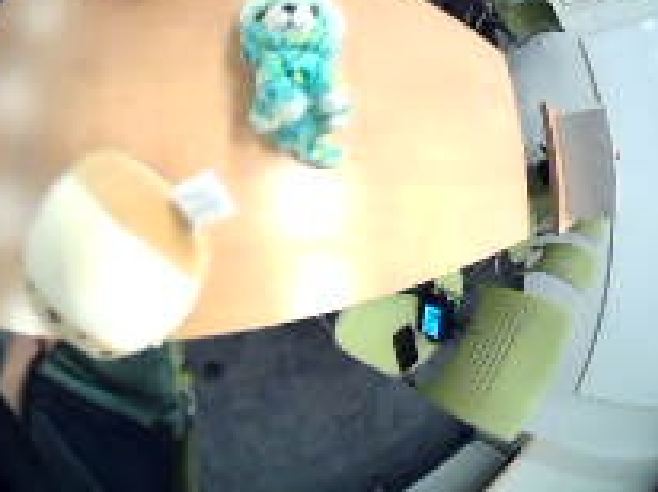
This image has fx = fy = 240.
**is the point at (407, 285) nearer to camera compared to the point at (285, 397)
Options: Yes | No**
Yes

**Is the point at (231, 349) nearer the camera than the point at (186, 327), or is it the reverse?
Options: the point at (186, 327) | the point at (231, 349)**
the point at (186, 327)

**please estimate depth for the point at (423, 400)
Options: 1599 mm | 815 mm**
1599 mm

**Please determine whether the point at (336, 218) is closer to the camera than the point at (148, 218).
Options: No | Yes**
No

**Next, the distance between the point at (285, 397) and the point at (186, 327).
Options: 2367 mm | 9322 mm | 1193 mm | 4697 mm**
1193 mm

